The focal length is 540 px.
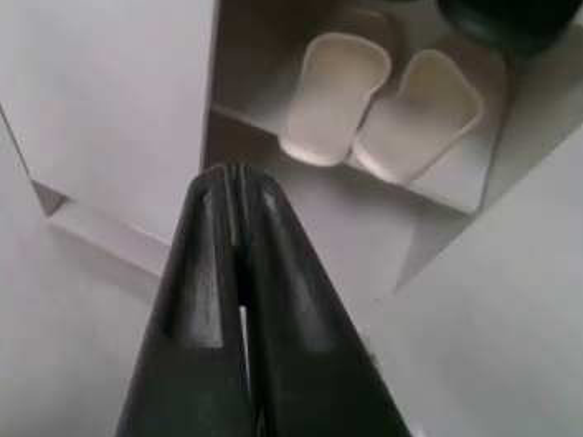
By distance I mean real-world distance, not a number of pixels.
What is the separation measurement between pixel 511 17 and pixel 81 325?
0.771 metres

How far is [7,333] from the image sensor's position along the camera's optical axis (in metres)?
0.853

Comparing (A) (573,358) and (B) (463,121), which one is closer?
(A) (573,358)

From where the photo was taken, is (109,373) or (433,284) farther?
(109,373)

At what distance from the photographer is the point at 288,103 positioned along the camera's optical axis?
0.635m

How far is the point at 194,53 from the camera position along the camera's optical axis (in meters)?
0.462

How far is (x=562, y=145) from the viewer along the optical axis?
42.3 centimetres

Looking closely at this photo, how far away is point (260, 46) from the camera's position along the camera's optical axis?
0.667m

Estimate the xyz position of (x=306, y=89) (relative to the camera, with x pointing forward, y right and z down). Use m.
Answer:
(0.636, 0.015, -0.149)

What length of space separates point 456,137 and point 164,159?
13.12 inches

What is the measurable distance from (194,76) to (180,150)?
0.415 feet

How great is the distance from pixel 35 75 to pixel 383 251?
0.553 metres

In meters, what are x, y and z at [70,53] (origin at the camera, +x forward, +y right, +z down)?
(0.513, -0.221, -0.166)

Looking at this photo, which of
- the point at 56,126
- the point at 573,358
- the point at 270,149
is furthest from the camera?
the point at 270,149

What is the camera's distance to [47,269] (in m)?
0.906

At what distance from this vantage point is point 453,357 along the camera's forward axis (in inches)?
24.12

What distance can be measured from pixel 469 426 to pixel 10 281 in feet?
2.412

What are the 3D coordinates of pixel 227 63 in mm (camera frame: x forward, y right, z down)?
(643, -78, -186)

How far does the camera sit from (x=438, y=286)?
60.6cm

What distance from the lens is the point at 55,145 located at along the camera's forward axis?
2.239 feet

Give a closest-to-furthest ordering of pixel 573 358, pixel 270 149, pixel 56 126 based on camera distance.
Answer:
pixel 573 358
pixel 56 126
pixel 270 149

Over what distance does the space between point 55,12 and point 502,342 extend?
51.2 cm
